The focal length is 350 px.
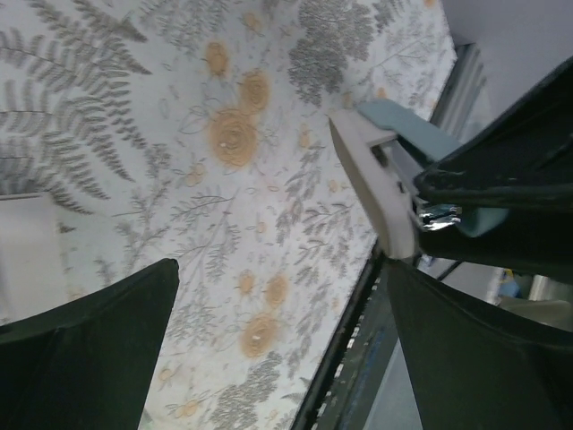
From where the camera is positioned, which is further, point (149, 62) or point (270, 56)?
point (270, 56)

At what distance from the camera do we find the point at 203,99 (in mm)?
241

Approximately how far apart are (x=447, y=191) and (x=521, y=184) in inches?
0.89

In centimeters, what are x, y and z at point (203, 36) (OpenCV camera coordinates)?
(-5.8, -12.5, 23.5)

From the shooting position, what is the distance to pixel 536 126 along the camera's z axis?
0.415 ft

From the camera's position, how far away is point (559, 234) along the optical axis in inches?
5.32

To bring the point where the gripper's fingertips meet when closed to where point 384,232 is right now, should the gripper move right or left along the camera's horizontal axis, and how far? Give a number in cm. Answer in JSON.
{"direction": "right", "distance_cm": 4.2}

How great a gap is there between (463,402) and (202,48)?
24.3 cm

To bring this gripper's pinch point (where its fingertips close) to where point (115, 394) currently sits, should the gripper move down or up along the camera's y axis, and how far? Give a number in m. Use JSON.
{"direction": "down", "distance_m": 0.030}

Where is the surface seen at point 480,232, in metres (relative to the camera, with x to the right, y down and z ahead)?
(0.078, 0.005, 0.142)

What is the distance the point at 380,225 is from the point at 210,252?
15.8 cm

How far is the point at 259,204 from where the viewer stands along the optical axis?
0.291m

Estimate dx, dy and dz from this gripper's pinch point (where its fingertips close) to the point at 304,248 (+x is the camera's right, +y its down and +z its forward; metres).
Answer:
(0.020, 0.009, 0.190)

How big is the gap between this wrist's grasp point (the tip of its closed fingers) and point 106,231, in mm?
121

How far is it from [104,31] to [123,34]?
0.010m

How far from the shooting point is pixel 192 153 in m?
0.241

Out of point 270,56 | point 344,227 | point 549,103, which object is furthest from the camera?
point 344,227

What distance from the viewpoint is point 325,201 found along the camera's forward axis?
0.352 metres

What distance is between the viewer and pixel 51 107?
0.592 ft

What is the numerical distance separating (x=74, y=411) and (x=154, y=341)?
45 mm

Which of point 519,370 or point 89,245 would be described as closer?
point 519,370

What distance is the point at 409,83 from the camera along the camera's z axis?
440mm

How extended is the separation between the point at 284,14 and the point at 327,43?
57mm

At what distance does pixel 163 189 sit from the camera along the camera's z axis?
0.755ft

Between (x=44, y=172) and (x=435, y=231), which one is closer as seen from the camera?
(x=435, y=231)

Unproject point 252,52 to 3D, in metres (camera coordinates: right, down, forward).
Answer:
(-0.028, -0.128, 0.265)

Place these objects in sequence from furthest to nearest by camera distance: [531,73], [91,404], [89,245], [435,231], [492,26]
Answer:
[531,73]
[492,26]
[89,245]
[435,231]
[91,404]
